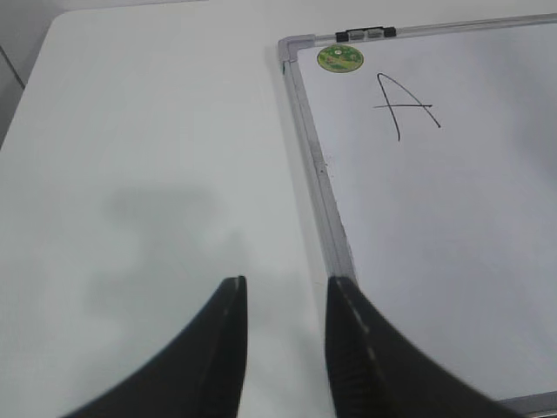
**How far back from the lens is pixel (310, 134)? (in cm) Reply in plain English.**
In this image, the depth of pixel (310, 134) is roughly 47.7 cm.

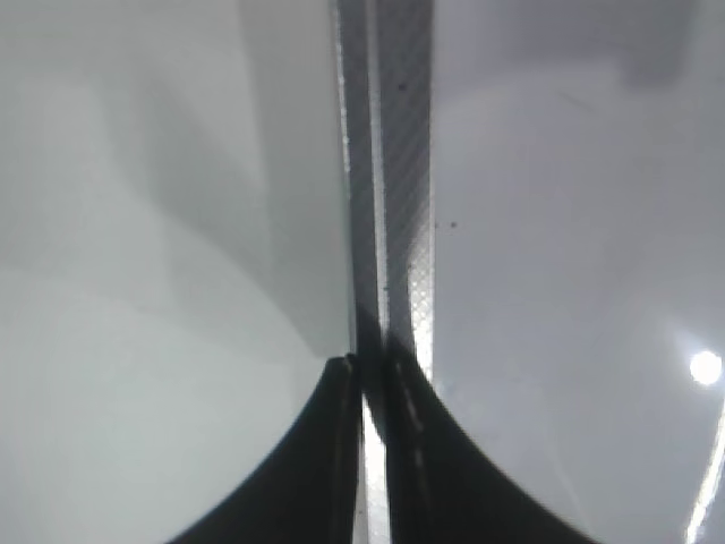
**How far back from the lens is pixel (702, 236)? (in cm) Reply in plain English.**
In this image, the depth of pixel (702, 236) is roughly 14.2 cm.

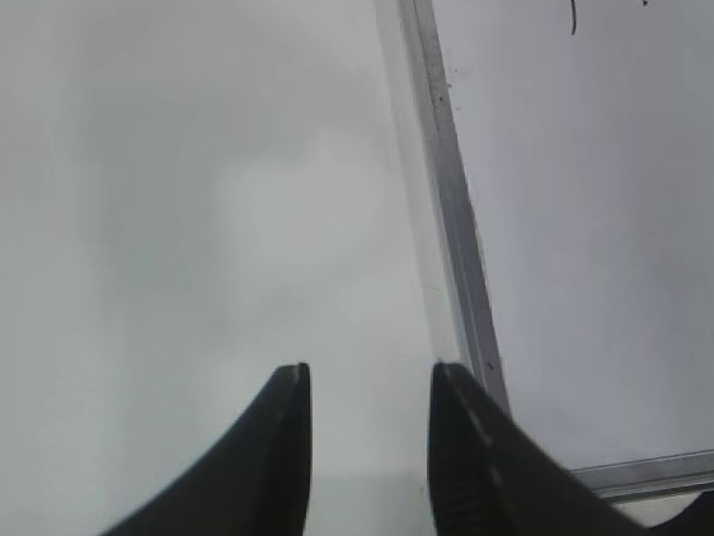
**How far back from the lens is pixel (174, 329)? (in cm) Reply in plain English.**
In this image, the depth of pixel (174, 329) is roughly 38.9 cm.

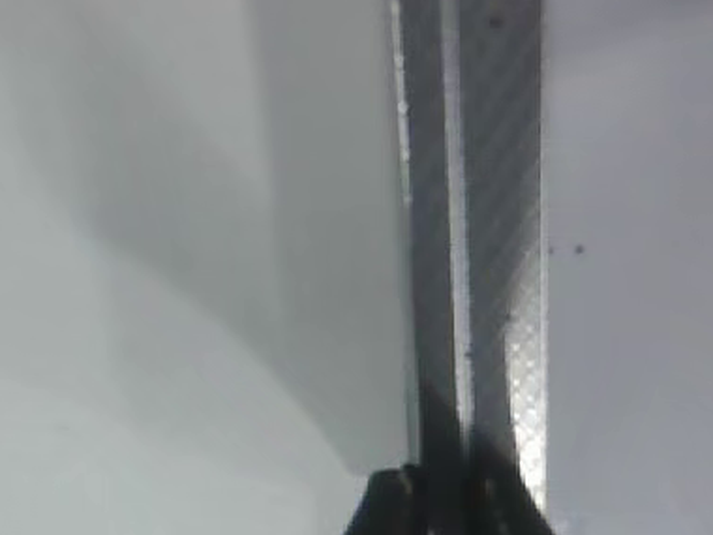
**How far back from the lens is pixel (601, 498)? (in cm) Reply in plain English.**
In this image, the depth of pixel (601, 498) is roughly 14.9 cm.

